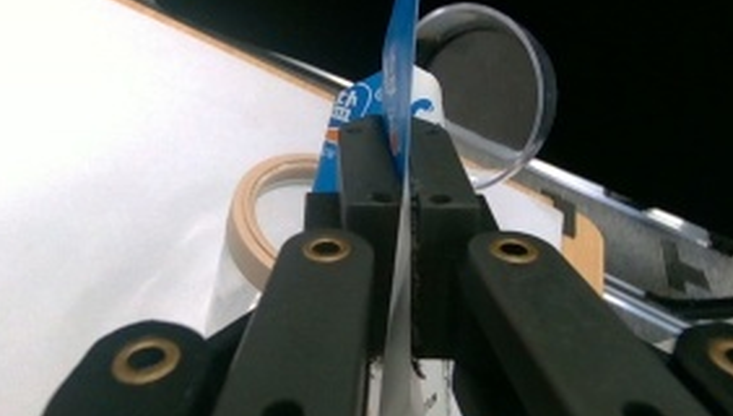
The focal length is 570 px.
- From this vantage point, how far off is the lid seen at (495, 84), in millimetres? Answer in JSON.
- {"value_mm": 238}
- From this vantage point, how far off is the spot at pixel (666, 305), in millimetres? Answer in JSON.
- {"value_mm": 1443}
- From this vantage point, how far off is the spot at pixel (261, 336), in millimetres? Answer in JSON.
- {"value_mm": 62}
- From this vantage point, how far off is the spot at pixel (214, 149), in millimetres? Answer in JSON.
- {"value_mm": 388}
